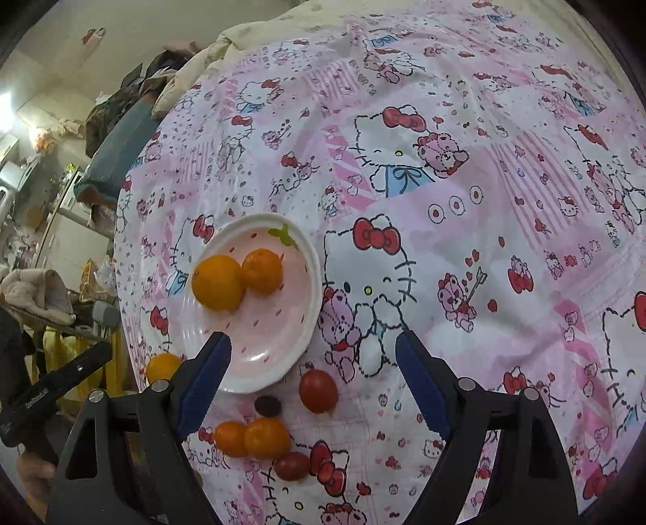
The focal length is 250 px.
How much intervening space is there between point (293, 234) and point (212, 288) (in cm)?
10.4

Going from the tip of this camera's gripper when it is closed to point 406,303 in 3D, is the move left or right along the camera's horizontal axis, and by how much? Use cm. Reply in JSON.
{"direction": "right", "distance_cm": 7.2}

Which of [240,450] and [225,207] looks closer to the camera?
[240,450]

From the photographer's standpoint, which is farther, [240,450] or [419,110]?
[419,110]

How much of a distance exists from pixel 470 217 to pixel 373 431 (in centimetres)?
19.5

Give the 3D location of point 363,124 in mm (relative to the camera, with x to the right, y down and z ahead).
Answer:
(62, -179, 266)

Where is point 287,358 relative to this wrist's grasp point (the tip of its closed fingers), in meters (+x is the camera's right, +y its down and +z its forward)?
(-0.023, 0.041, 0.075)

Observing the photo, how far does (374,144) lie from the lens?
249 millimetres

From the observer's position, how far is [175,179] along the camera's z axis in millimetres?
416

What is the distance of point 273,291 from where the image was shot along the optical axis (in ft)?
0.862

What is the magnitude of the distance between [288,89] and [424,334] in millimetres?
434

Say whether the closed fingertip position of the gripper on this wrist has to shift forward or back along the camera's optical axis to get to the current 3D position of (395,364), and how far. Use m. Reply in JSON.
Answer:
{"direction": "forward", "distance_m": 0.051}

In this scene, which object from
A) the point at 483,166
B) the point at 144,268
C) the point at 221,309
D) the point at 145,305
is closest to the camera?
the point at 483,166

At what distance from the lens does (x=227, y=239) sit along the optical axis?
0.298 meters

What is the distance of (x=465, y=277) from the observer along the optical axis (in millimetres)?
177

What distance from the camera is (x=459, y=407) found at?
0.060 meters

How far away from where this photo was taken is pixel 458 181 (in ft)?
0.625

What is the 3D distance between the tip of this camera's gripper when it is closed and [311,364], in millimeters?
94

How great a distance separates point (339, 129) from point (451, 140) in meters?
0.144

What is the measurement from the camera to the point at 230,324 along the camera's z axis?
27.6 centimetres

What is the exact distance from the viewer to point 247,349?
253 millimetres

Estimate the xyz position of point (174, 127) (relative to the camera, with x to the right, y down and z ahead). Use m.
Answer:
(-0.332, -0.341, 0.459)

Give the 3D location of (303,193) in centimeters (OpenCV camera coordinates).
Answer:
(-1.1, -8.7, 28.1)

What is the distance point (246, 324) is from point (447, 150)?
28.1 centimetres

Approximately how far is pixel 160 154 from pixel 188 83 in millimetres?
408

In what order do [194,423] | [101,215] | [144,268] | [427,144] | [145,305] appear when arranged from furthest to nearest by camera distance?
[101,215]
[144,268]
[145,305]
[427,144]
[194,423]
